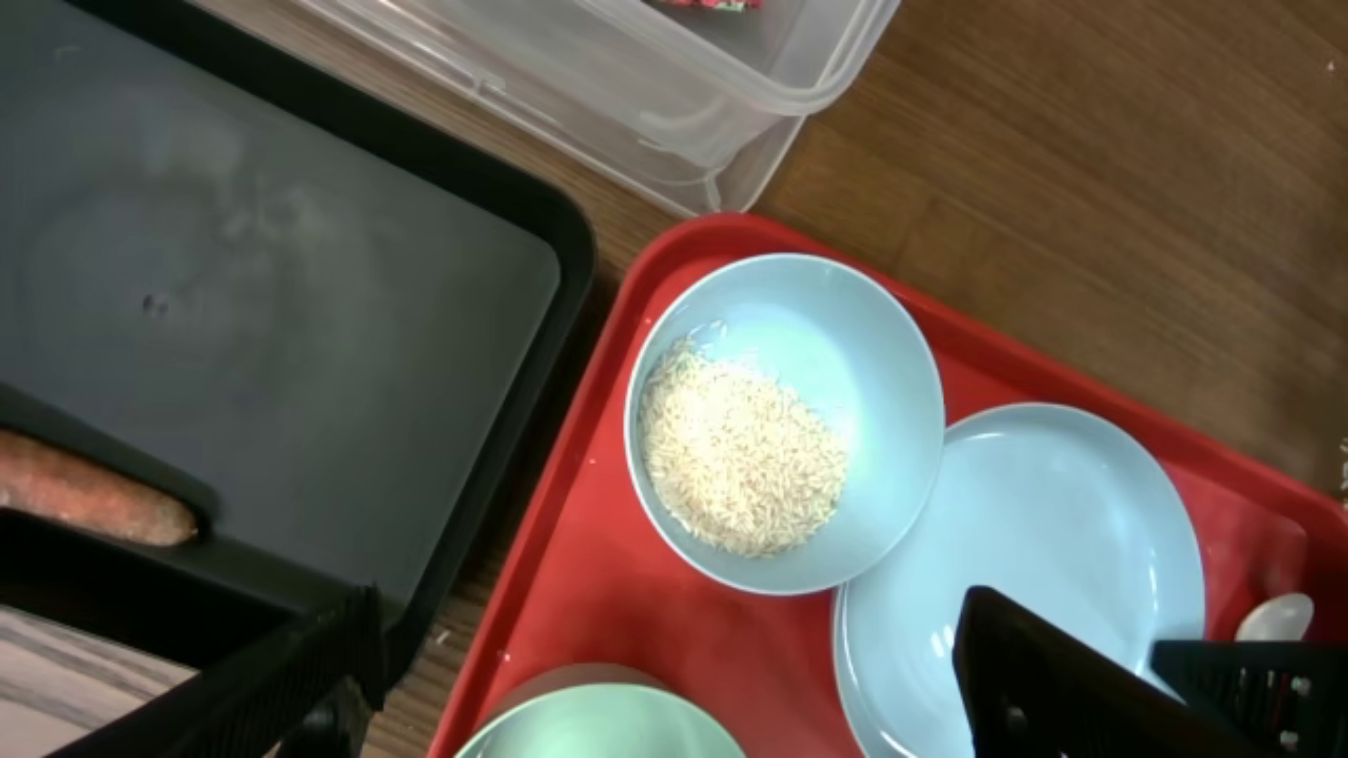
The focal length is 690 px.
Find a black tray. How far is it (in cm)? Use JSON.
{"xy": [386, 453], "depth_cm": 25.4}
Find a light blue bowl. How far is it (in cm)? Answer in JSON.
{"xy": [788, 306], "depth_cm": 27.0}
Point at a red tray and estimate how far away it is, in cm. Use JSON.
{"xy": [601, 599], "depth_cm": 27.1}
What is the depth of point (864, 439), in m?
0.28
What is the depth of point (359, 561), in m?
0.25
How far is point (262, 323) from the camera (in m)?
0.24
